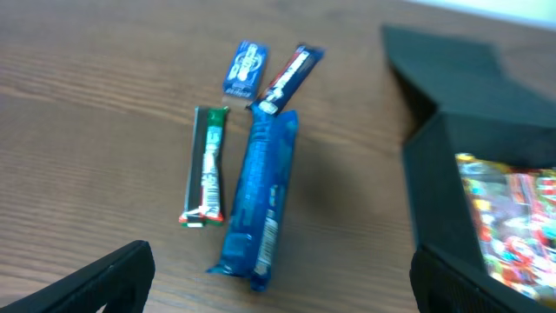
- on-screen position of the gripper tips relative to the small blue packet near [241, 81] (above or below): below
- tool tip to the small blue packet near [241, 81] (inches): 10.6
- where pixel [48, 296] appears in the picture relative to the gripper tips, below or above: below
